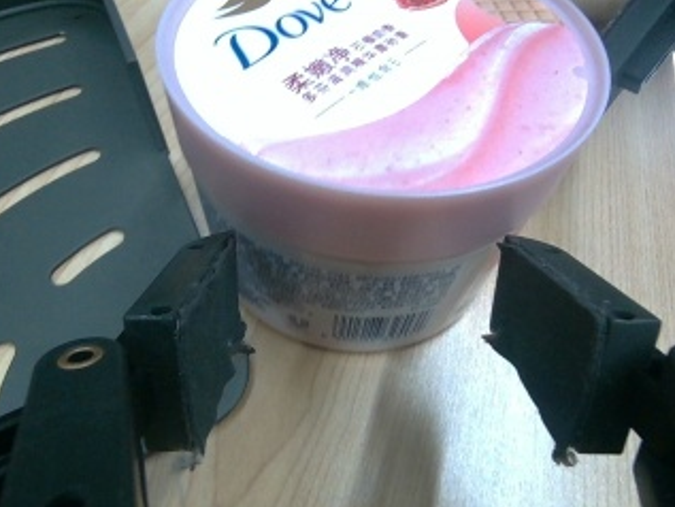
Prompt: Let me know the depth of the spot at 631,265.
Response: 6.2 in

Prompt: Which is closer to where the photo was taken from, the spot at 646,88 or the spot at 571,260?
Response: the spot at 571,260

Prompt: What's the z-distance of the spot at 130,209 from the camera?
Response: 6.2 in

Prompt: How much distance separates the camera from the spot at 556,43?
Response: 4.1 in

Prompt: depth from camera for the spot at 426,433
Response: 4.9 in

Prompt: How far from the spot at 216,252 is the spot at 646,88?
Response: 8.6 in

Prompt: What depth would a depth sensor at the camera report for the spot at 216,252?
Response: 3.5 in

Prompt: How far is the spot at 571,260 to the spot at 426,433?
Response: 2.5 in

